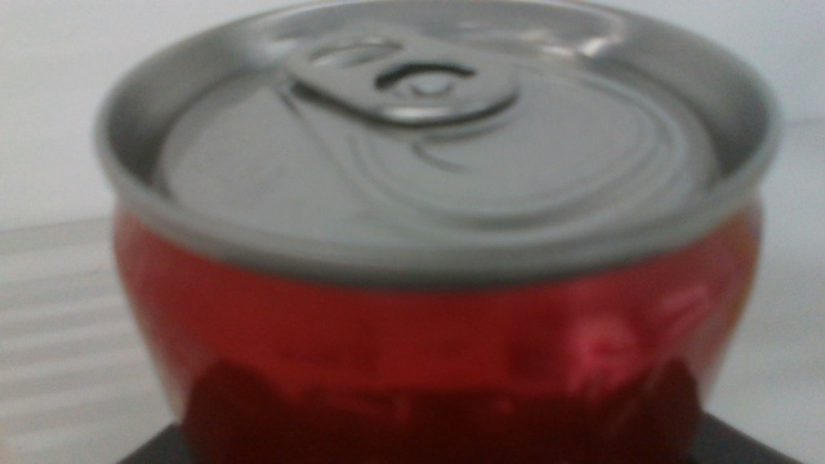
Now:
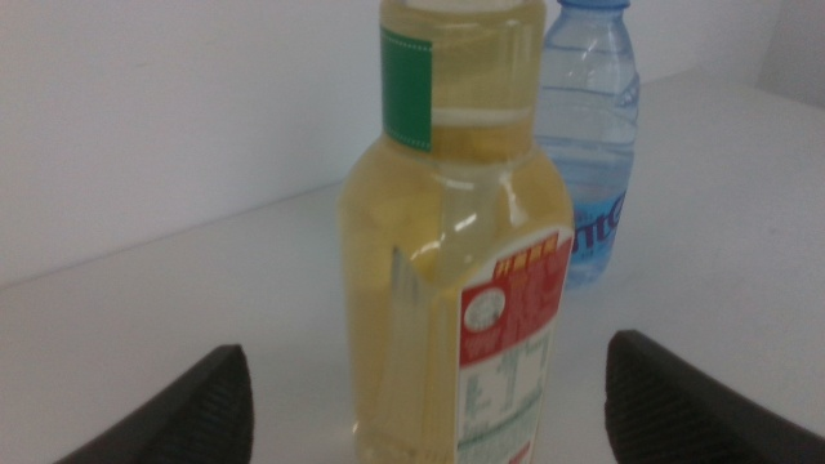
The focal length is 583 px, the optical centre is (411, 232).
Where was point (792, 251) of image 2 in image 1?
out of view
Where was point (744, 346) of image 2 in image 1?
out of view
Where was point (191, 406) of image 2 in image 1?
on the gripper
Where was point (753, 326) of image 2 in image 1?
out of view
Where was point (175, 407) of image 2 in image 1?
on the gripper
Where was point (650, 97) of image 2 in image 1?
out of view
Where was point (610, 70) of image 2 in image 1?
out of view
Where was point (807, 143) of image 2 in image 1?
out of view
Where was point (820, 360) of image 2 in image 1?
out of view
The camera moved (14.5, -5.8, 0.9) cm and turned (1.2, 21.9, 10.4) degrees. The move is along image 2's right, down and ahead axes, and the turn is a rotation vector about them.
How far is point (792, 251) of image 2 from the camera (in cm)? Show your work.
Match in image 1: out of view, so can't triangulate
Depth by eye ≈ 38.3 cm
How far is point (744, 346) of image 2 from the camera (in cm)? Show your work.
Match in image 1: out of view, so can't triangulate
Depth by eye ≈ 30.5 cm
